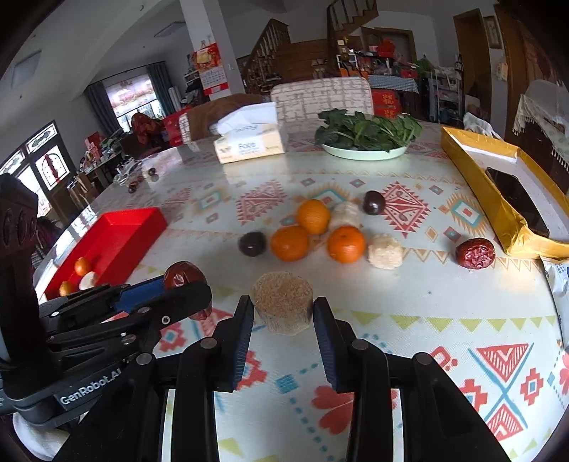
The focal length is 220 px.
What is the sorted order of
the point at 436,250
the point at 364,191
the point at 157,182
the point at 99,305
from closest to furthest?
the point at 99,305 < the point at 436,250 < the point at 364,191 < the point at 157,182

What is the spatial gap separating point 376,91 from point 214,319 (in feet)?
7.391

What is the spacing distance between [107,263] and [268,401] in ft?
1.085

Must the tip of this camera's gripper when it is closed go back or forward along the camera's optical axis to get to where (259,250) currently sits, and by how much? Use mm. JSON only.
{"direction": "forward", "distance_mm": 74}

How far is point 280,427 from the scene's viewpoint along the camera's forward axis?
0.342ft

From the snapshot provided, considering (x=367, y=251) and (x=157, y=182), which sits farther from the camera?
(x=157, y=182)

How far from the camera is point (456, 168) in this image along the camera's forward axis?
10.28 inches

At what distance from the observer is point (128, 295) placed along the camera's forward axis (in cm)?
12.2

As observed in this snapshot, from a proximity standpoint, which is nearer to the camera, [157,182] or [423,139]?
[423,139]

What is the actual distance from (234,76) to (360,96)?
222.7cm

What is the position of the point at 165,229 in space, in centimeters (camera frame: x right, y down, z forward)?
(-17.9, -2.6, 30.4)

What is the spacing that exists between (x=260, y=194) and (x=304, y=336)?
0.707 feet

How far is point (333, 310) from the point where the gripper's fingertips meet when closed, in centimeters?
5.1

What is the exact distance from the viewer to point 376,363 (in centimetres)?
6.4

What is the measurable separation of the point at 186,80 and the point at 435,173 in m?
7.276

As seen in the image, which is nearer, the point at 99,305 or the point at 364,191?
the point at 99,305

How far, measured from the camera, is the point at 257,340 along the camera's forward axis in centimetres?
15.4

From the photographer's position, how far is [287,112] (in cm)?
78.0

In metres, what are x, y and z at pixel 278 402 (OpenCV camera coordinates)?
(-0.002, 0.104, 0.117)

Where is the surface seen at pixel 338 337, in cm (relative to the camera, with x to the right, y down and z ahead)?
(2.4, 3.8, 8.3)

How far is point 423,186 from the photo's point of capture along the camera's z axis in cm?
24.5

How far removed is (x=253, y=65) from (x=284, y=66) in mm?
709

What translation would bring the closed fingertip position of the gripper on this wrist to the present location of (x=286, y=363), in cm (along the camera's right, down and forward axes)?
(0.3, 4.6, 0.8)

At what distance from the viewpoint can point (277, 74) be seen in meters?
2.880

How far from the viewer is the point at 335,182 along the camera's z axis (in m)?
0.288

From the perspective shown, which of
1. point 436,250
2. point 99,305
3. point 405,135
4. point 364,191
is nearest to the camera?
point 99,305

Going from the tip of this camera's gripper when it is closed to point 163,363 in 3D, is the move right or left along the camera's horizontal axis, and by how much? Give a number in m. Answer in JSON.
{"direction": "left", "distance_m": 0.047}
